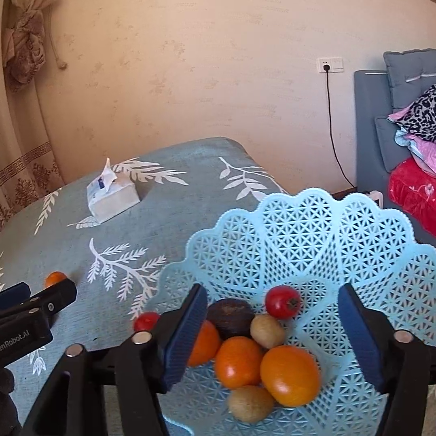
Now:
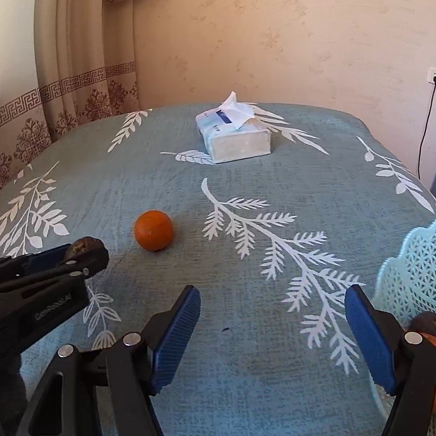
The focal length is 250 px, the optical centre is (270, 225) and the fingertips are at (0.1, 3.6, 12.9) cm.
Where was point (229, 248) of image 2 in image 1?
[101, 285]
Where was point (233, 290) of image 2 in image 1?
[100, 313]
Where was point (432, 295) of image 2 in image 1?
[241, 283]
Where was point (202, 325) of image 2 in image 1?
[85, 339]
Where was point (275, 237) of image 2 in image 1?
[129, 269]
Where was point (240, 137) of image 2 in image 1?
[111, 197]
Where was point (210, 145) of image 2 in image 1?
[92, 211]
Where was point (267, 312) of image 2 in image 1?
[118, 322]
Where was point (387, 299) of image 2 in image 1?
[175, 298]
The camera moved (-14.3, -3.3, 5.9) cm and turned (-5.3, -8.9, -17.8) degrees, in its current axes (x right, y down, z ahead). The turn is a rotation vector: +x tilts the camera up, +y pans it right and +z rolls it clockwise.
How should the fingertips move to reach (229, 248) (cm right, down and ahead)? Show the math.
Same point in image 1: (101, 285)
Lens distortion: too large to triangulate
Depth: about 23.1 cm
Right of the camera = (x - centre x) * depth / focal length = (229 - 270) * 23.1 / 250 = -3.8 cm
Down from the camera = (y - centre y) * depth / focal length = (248 - 225) * 23.1 / 250 = 2.1 cm
Offset = (right, down, depth) - fingertips = (-3.8, 2.1, 23.1) - (0.1, 3.6, 12.9) = (-3.9, -1.5, 10.2) cm
Between the fingers? no
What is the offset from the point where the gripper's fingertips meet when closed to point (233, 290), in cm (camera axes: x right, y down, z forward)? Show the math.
Same point in image 1: (100, 313)
Lens distortion: too large to triangulate
Depth: about 19.7 cm
Right of the camera = (x - centre x) * depth / focal length = (233 - 270) * 19.7 / 250 = -2.9 cm
Down from the camera = (y - centre y) * depth / focal length = (290 - 225) * 19.7 / 250 = 5.1 cm
Offset = (right, down, depth) - fingertips = (-2.9, 5.1, 19.7) - (0.1, 3.6, 12.9) = (-3.0, 1.5, 6.8) cm
Between the fingers? no
